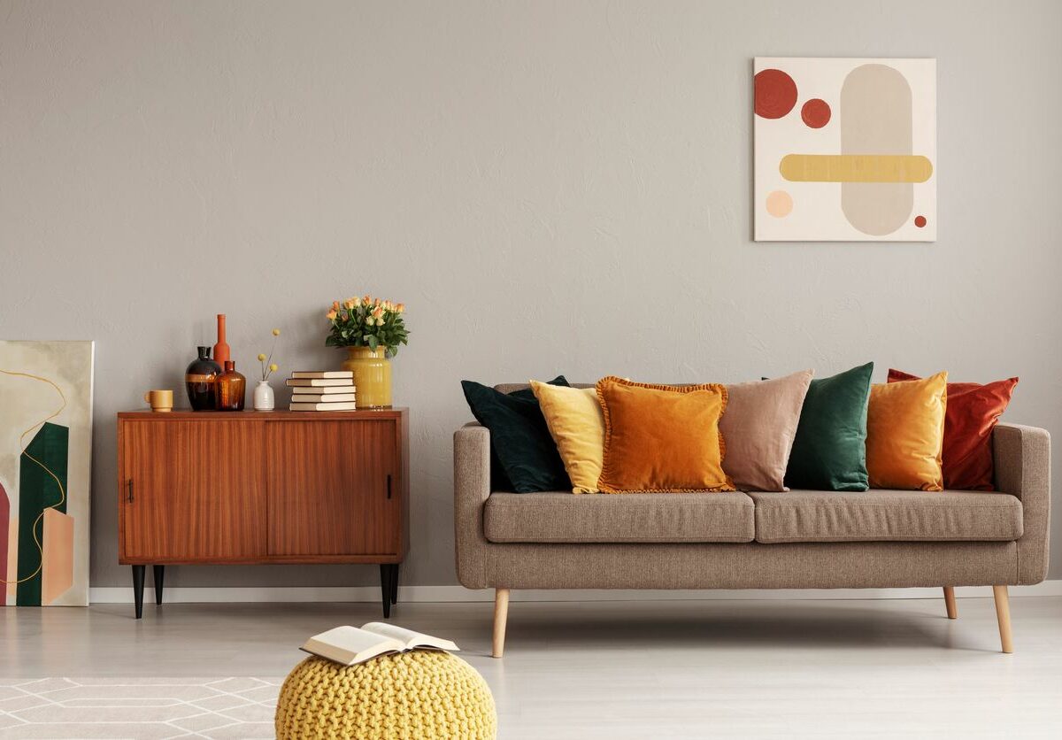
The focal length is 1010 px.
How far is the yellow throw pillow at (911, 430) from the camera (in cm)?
343.0
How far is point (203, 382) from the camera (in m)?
3.879
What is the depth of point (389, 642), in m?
2.100
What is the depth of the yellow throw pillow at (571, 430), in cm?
343.9
